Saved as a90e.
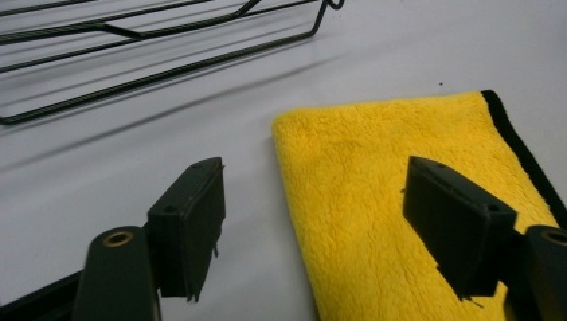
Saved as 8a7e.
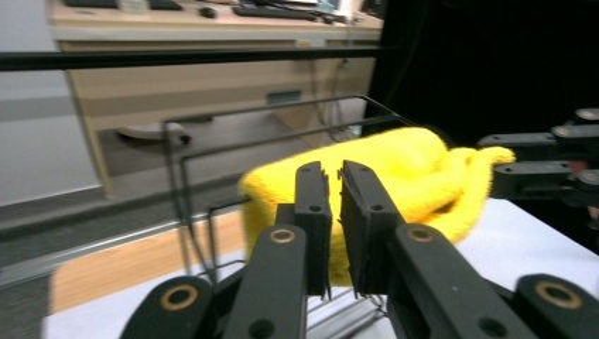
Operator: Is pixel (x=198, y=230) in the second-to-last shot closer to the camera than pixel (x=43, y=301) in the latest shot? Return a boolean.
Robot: True
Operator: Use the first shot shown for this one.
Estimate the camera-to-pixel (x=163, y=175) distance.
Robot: 15.3 centimeters
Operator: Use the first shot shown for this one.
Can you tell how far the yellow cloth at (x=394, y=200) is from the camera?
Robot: 15.8 centimeters
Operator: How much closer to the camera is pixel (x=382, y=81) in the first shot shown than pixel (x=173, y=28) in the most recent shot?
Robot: 92.1 centimeters
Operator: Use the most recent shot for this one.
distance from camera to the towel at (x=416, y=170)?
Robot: 17.7 centimeters
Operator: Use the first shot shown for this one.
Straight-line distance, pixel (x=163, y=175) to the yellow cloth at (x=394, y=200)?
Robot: 12.4 centimeters
